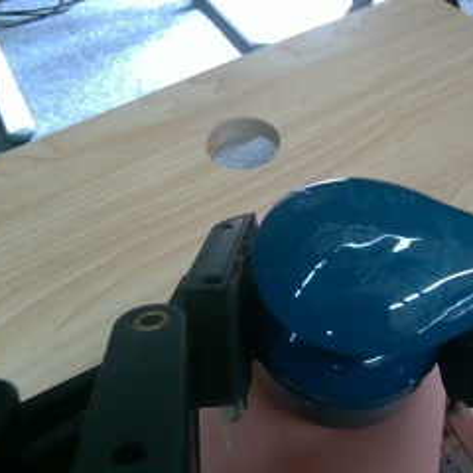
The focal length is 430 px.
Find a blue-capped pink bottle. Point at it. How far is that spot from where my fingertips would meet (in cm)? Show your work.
Where the fingertips would meet: at (334, 265), depth ~ 11.4 cm
Blue-capped pink bottle: at (393, 286), depth ~ 7.3 cm
Forward = object depth - fingertip depth = 7.3 - 11.4 = -4.1 cm
Right of the fingertips ~ 0.7 cm
Down from the fingertips ~ 0.1 cm
Distance = sqrt(forward**2 + right**2 + down**2) = sqrt((-4.1)**2 + 0.7**2 + 0.1**2) = 4.2 cm
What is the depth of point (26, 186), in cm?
26.8
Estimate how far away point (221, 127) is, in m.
0.30
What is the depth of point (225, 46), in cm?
136.6
